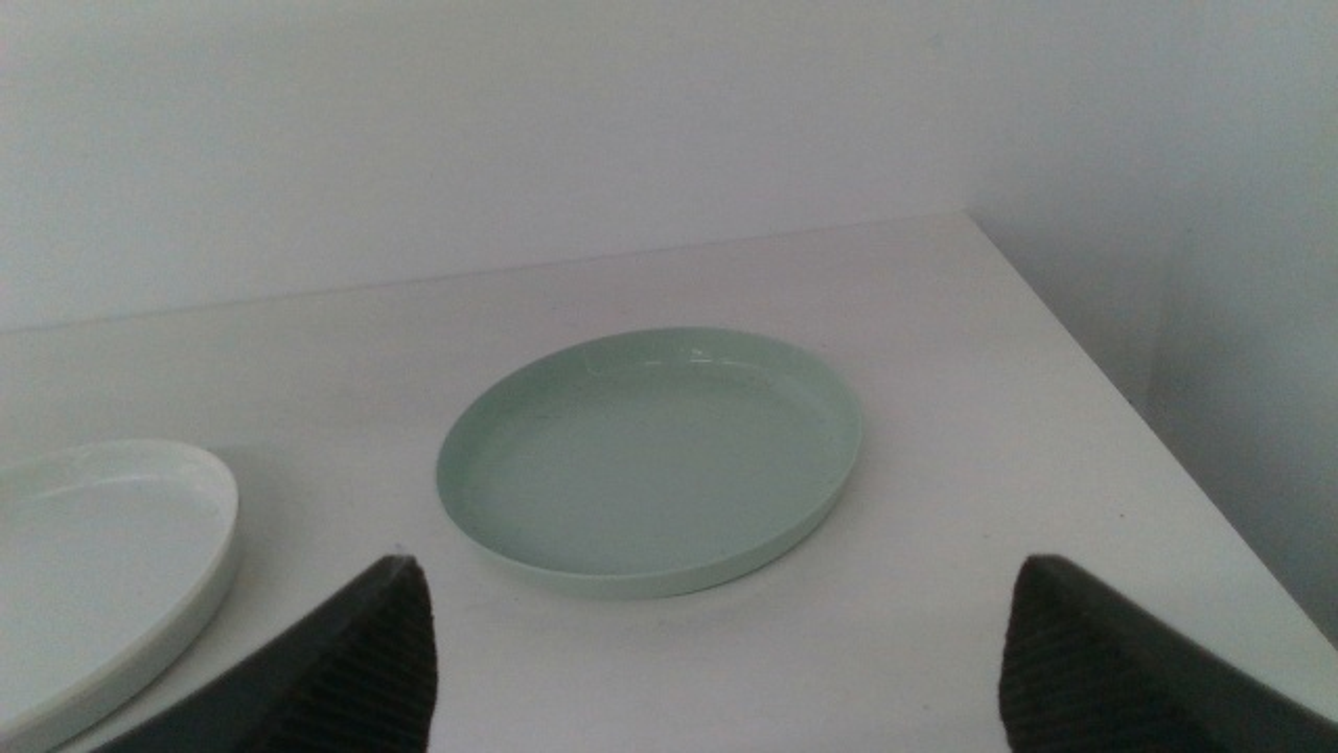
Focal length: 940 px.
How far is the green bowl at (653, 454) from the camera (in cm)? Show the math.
Actual size ≈ 17.9 cm
Edge pixels: (437, 463), (856, 463)
Apparent size = 856 − 437 = 419 px
Distance from the camera = focal length × actual size / apparent size = 940 × 17.9 / 419 = 40.2 cm
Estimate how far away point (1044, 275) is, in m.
0.668
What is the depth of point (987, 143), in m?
0.614
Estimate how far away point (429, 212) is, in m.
0.622
